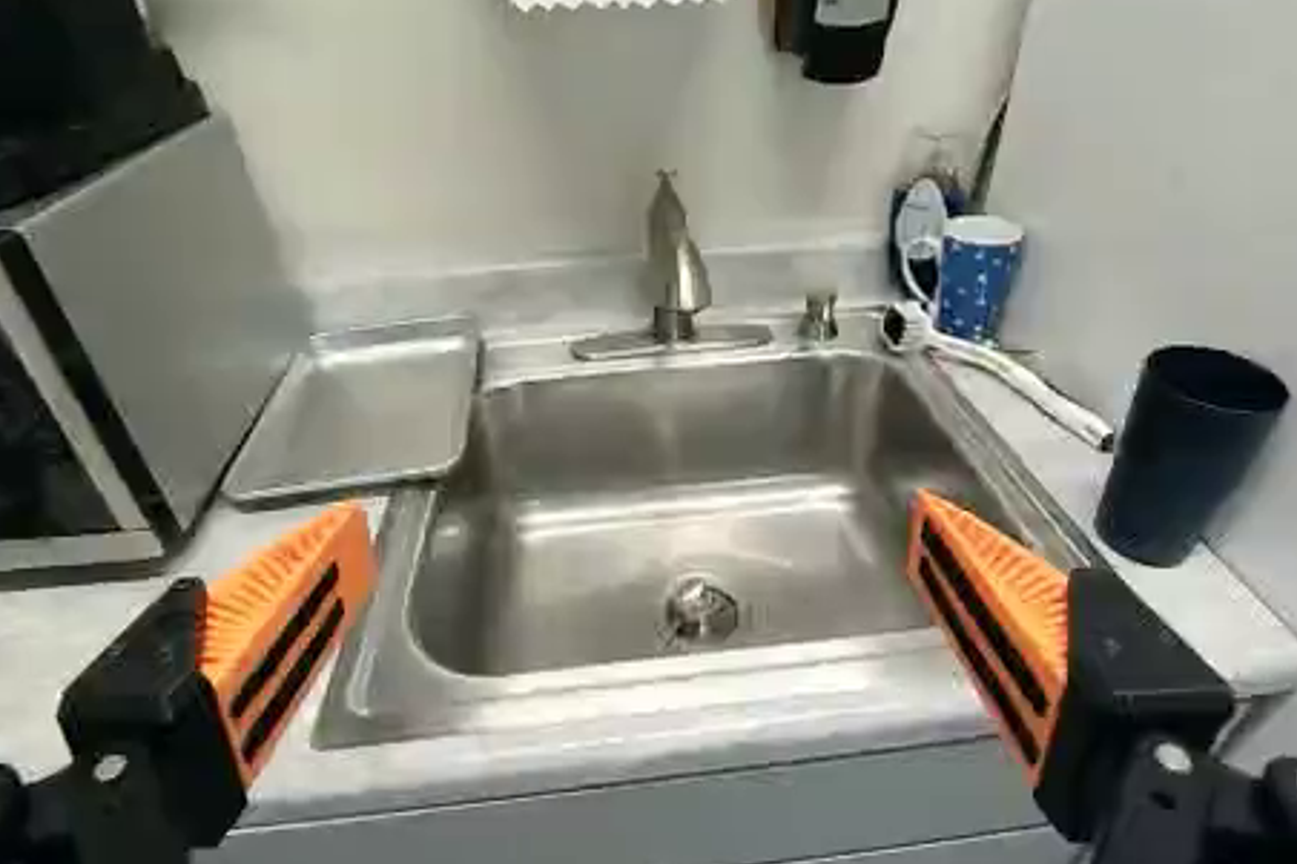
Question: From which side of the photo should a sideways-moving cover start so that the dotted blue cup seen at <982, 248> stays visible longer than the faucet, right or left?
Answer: Left.

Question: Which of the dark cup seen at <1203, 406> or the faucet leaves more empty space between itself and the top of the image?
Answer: The dark cup.

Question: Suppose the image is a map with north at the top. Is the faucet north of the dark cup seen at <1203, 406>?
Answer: Yes.

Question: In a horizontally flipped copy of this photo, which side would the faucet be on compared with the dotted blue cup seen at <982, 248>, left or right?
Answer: Right.

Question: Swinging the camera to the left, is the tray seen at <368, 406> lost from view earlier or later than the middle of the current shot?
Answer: Later.

